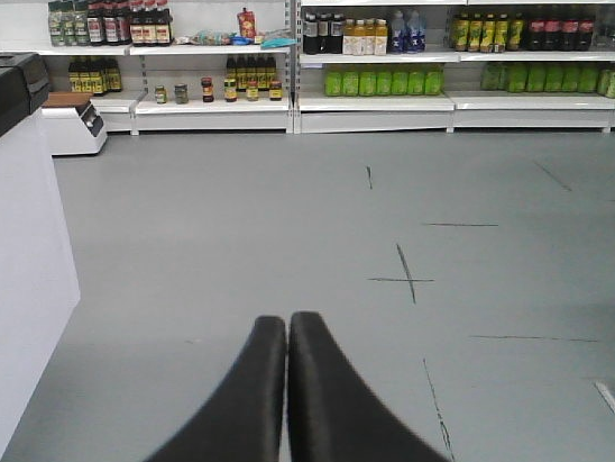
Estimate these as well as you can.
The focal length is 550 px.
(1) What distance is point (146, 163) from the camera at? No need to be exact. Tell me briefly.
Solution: 279 cm or so.
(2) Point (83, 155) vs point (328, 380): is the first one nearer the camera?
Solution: no
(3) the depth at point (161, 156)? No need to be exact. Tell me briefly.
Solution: 289 cm, roughly.
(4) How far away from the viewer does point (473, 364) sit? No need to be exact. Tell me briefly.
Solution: That's 151 cm.
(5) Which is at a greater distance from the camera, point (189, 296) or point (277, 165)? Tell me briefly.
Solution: I'd go with point (277, 165).
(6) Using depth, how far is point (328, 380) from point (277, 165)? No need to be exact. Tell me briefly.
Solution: I get 272 cm.
